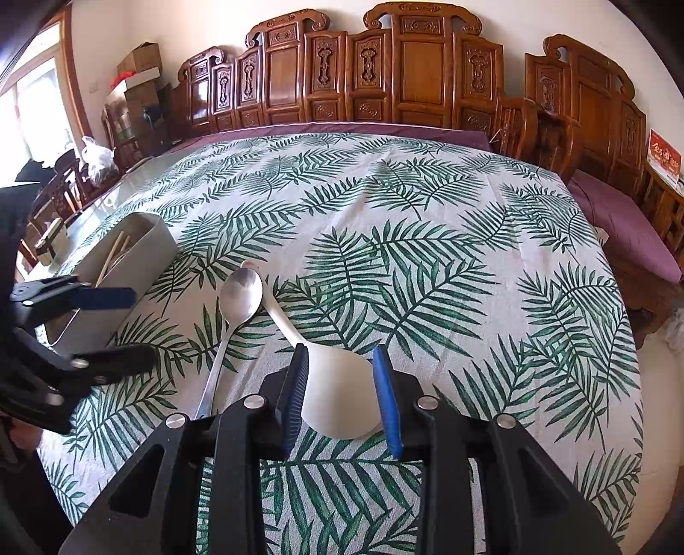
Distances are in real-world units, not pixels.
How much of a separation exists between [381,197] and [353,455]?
11.14 inches

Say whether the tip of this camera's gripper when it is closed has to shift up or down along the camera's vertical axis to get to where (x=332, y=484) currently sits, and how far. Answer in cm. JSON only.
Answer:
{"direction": "down", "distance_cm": 7.8}

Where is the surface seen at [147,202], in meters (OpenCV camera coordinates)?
(-0.418, -0.187, 0.436)

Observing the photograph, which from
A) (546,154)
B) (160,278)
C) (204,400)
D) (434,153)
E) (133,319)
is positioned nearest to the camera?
(204,400)

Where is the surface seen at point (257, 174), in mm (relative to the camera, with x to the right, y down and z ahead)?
(-143, -198, 412)

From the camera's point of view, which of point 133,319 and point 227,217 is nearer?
point 133,319

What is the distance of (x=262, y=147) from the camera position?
0.53 metres

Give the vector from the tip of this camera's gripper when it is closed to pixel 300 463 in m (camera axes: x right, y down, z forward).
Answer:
(-0.025, 0.069, 0.003)

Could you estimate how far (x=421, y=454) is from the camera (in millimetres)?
62

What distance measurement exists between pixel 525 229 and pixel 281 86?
4.527ft

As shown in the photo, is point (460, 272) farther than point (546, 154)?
No

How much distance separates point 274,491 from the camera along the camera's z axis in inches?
4.70

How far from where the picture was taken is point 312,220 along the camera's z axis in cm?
29.4

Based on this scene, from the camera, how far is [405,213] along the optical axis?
28.6 cm

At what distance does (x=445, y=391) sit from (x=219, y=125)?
182.1 cm

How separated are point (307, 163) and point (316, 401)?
39.4cm

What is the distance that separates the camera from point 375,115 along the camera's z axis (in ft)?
3.26

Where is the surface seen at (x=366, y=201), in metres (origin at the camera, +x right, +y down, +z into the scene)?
(0.032, -0.107, 0.311)

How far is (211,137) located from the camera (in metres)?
1.27

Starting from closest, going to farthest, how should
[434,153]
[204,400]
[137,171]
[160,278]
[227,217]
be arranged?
1. [204,400]
2. [160,278]
3. [227,217]
4. [434,153]
5. [137,171]

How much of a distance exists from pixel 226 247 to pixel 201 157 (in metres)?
0.50

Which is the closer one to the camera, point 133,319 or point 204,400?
point 204,400

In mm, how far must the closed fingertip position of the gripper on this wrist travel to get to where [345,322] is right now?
70

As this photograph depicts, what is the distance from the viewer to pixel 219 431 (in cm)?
6.2

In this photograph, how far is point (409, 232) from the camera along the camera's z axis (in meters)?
0.26

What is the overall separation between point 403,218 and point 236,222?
0.20 m

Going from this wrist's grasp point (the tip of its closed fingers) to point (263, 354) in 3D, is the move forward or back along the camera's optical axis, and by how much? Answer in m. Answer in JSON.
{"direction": "forward", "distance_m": 0.057}
